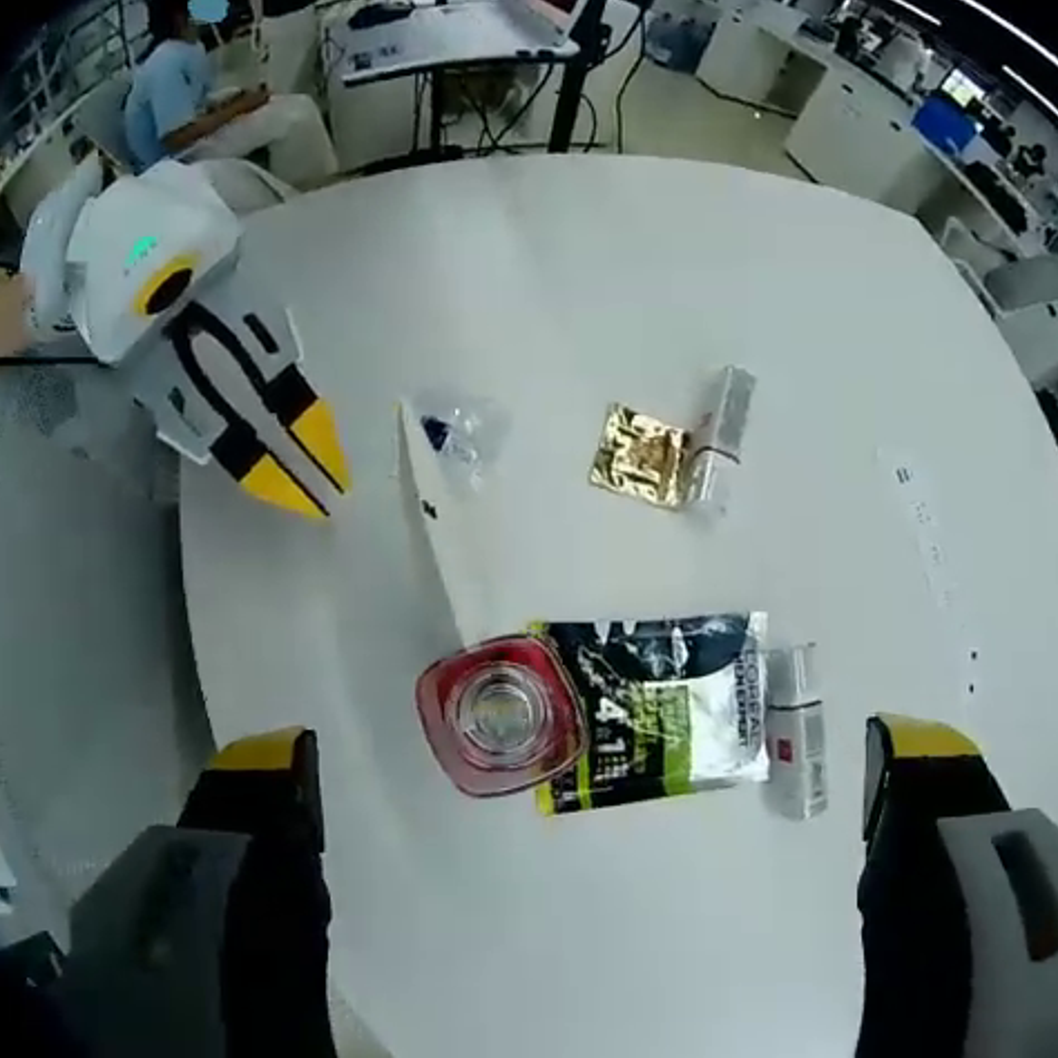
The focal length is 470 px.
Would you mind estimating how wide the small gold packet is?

5.8 centimeters

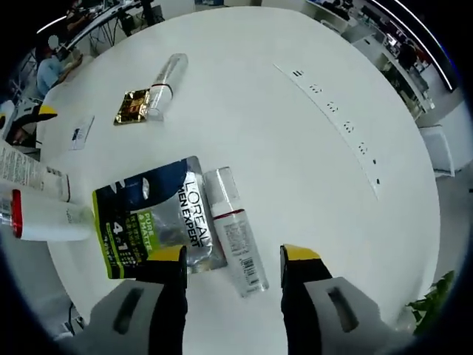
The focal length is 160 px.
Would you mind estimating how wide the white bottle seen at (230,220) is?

2.6 centimeters

